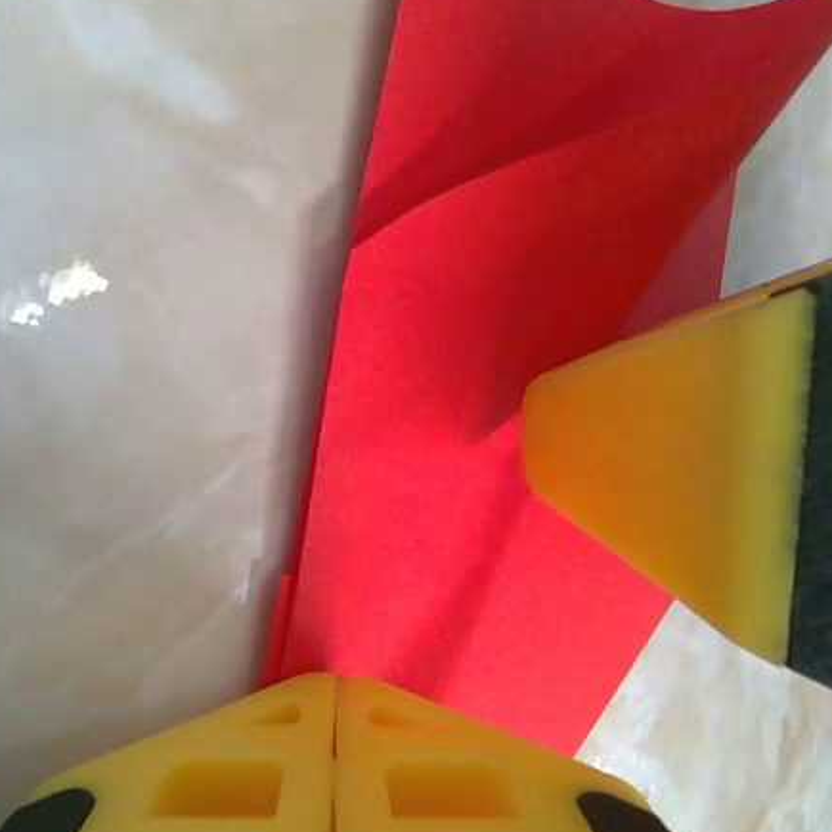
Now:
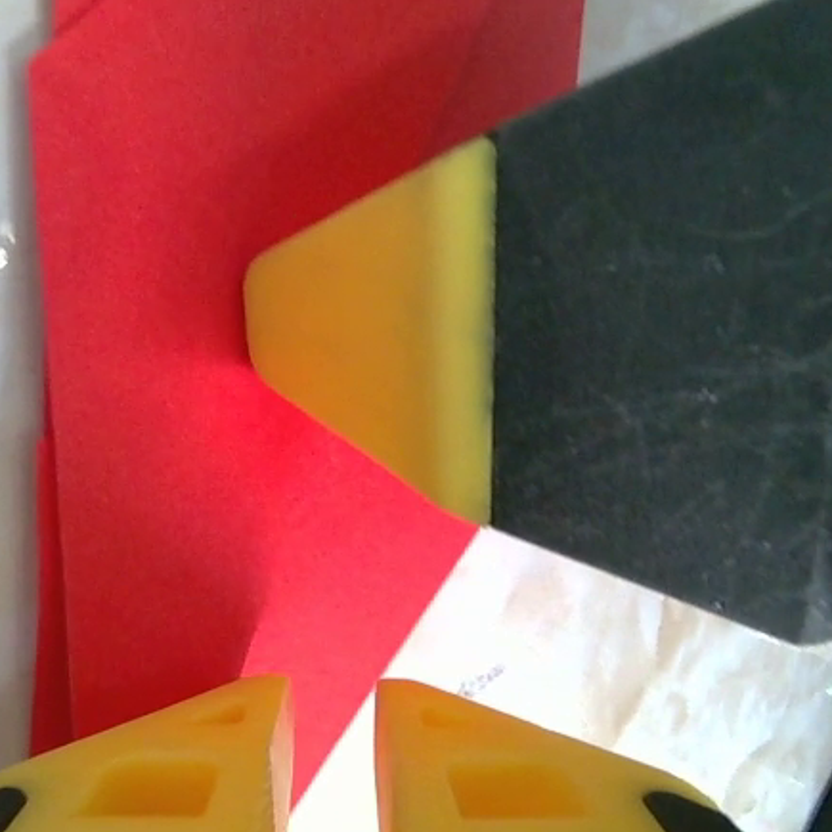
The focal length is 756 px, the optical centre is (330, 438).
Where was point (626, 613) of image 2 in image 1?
[752, 732]
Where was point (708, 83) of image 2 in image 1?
out of view
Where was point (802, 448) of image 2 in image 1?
out of view
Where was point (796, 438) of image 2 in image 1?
out of view
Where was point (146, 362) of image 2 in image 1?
moved
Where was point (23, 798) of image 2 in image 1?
on the gripper
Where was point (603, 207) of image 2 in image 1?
moved
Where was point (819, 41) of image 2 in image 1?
out of view
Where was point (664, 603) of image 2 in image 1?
[784, 720]
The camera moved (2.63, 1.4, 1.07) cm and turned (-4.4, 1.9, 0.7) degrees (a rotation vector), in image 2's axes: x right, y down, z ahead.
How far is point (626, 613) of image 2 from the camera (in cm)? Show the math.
Match in image 1: (752, 732)
Lens distortion: small
Without the rotation = (752, 732) rotated by (4.4, -1.9, -0.7) degrees = (712, 658)
Disparity in x = 712 - 626 = 86 px
Pixels from centre = 712 - 330 = 382 px
Depth = (focal length * move right - pixels from centre * move ahead) / disparity = (756 * 2.63 - 382 * 1.07) / 86 = (1988.28 - 408.74) / 86 = 1579.54 / 86 = 18.4 cm
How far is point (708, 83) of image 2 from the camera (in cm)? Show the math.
Match in image 1: out of view, so can't triangulate
Estimated depth ~ 4.8 cm
